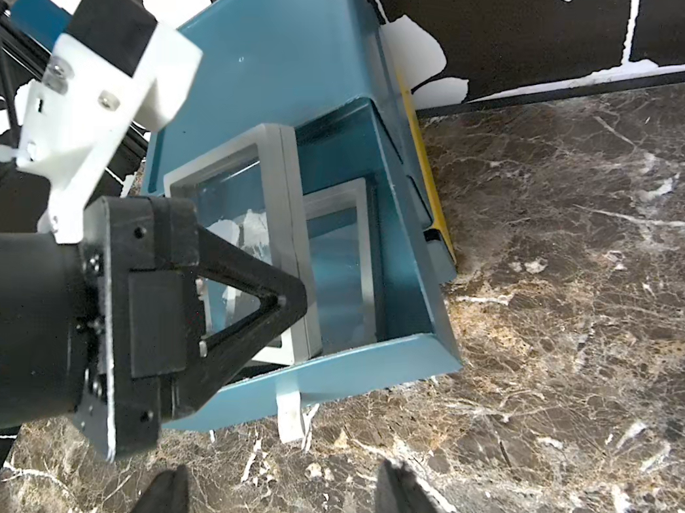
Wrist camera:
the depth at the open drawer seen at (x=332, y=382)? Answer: Estimated at 9.5in.
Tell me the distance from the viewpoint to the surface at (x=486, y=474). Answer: 14.1in, roughly.
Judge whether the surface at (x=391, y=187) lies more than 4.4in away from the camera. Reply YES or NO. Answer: YES.
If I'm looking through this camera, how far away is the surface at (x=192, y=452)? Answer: Somewhere near 18.3in.
